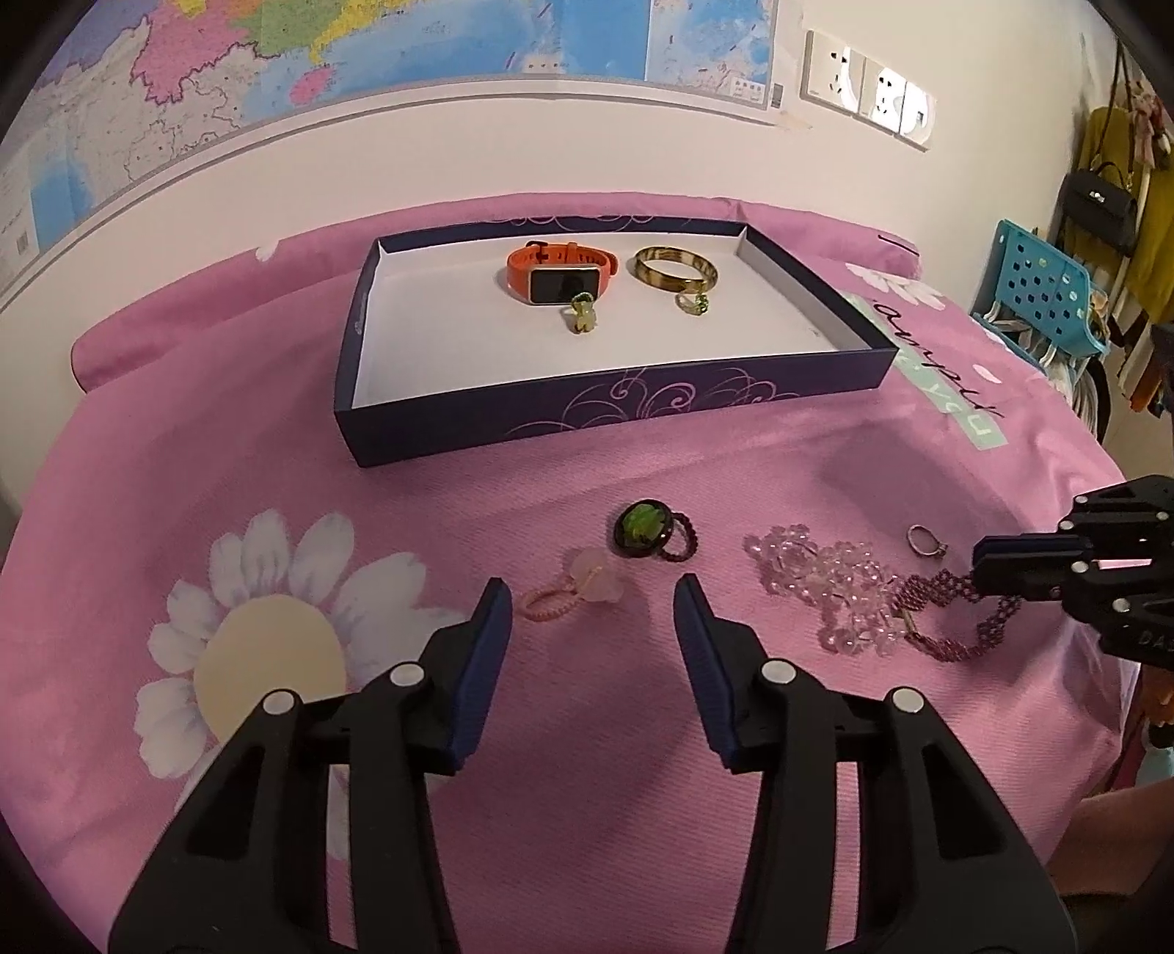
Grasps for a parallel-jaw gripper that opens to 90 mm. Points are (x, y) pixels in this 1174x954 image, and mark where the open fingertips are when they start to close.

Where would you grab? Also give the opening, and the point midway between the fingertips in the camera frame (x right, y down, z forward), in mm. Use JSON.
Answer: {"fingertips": [[641, 497], [641, 568]], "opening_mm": 31, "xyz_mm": [17, 20, 157]}

